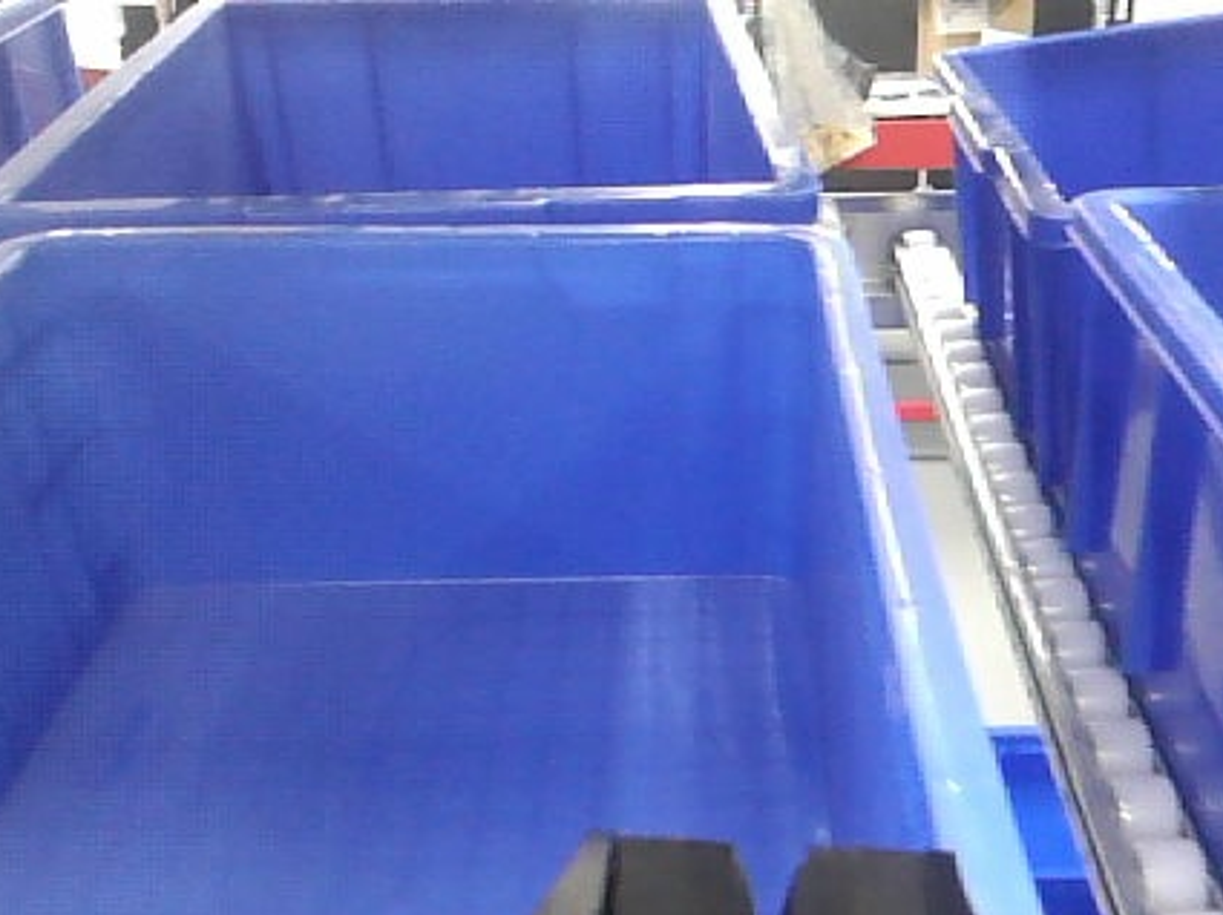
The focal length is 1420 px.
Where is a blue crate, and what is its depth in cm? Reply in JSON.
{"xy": [297, 113], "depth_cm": 102.0}
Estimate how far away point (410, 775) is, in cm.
52.8
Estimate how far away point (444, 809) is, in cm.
51.1
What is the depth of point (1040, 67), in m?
0.849
